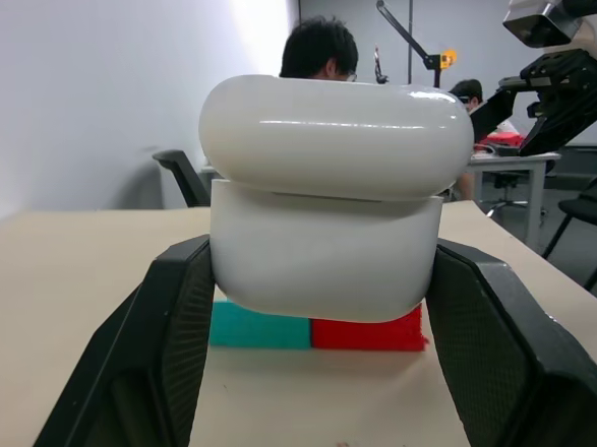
**Question:** What is the distance between the case at pixel x=327, y=211 and pixel x=392, y=295, measured point to point?
**Answer:** 2.3 centimetres.

**Question:** What is the distance between pixel x=549, y=75 and pixel x=163, y=413, measured point to point?
**Answer:** 30.7 centimetres.

**Question:** What is the distance between pixel x=234, y=133 and pixel x=284, y=178, measured point to point?
**Answer:** 1.3 centimetres.

**Question:** What is the distance between pixel x=365, y=246 and pixel x=400, y=180, measured point to point?
**Answer:** 1.6 centimetres.

